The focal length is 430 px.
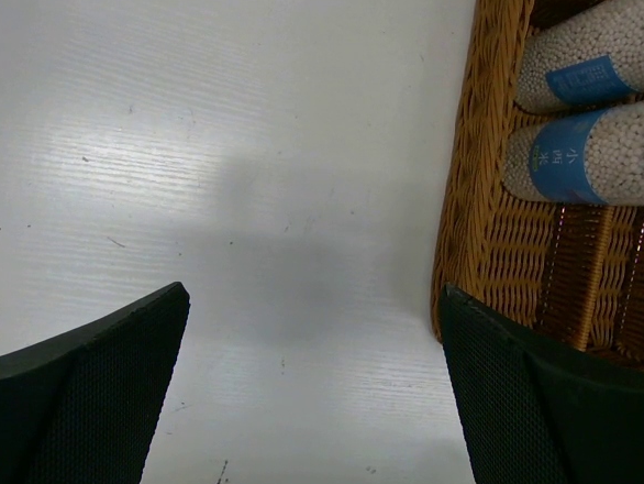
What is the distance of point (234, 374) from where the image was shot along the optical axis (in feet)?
1.044

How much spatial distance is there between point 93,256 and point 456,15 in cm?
31.2

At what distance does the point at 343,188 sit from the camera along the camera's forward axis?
318 mm

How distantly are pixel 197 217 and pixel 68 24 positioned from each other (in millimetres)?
142

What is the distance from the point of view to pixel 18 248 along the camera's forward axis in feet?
0.909

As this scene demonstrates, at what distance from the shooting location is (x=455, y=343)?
0.405 feet

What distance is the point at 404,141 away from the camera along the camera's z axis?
32.3 cm

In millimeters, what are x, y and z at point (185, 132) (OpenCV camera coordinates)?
(-92, -73, 290)

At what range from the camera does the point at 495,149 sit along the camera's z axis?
0.273 meters

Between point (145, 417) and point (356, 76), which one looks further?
point (356, 76)

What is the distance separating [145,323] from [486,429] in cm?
9.0

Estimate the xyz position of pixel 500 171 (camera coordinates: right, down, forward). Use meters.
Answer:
(0.116, -0.046, 0.279)

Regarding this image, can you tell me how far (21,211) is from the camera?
275mm

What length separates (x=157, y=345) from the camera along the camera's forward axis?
0.123 meters

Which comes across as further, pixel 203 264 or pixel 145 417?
pixel 203 264

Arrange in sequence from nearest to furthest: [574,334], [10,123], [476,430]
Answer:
[476,430] < [10,123] < [574,334]

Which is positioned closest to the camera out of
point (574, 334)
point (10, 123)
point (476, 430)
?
point (476, 430)

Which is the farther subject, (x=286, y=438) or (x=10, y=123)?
(x=286, y=438)

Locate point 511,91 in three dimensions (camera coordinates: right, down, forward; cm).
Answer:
(12.2, -9.7, 27.4)

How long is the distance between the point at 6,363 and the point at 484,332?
100 mm

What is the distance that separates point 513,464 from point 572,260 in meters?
0.289

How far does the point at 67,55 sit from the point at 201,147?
0.097 metres

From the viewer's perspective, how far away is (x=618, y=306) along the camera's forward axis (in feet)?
1.231
